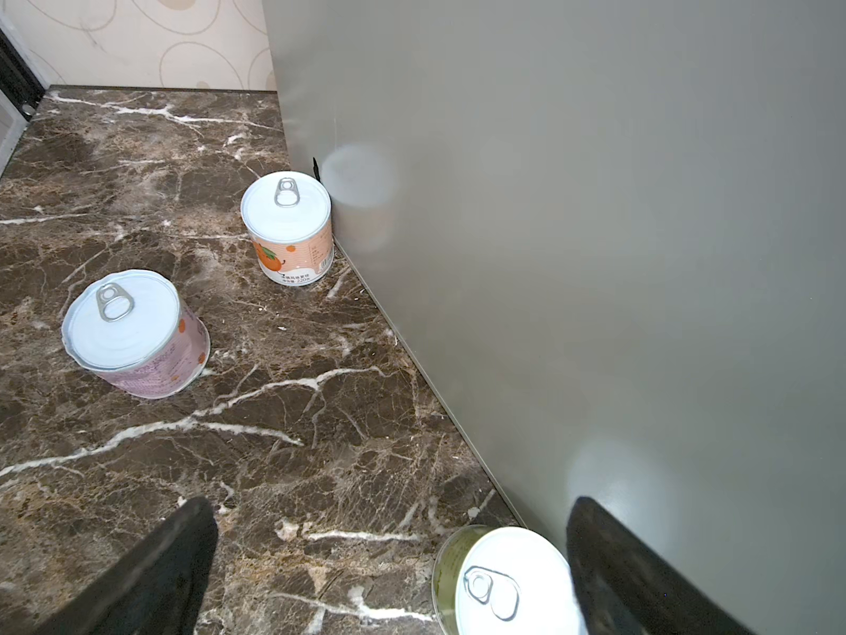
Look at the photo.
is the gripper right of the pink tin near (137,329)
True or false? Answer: True
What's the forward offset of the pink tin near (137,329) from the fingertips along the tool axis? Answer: Around 15.9 cm
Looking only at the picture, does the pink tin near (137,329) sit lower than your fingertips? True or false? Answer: False
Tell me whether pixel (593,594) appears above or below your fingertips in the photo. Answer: Below
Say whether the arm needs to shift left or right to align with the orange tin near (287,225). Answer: Left
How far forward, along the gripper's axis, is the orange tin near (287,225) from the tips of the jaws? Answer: Around 23.8 cm
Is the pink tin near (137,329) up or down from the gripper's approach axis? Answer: Down
